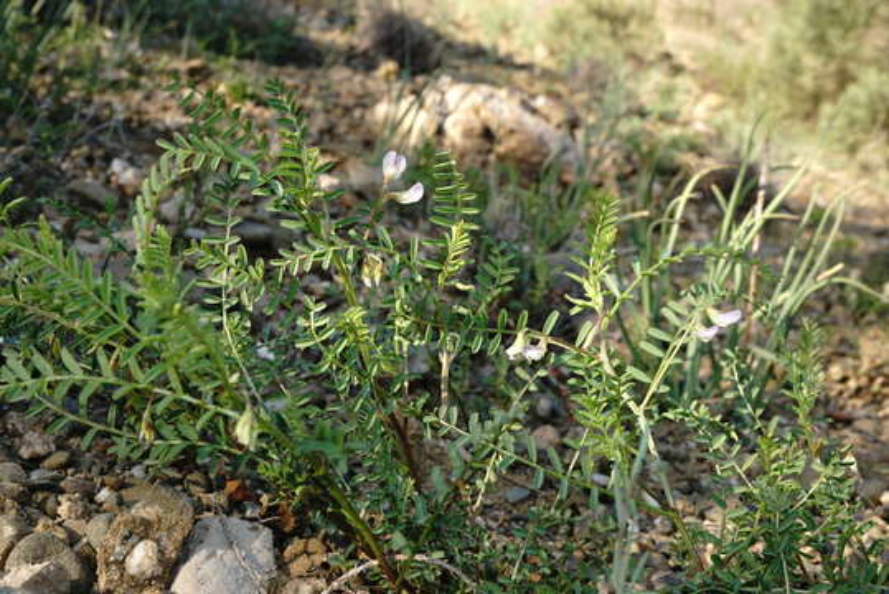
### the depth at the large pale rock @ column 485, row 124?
About 154 cm.

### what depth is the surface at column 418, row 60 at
About 187 cm.

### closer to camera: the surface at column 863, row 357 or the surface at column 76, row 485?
The surface at column 76, row 485.

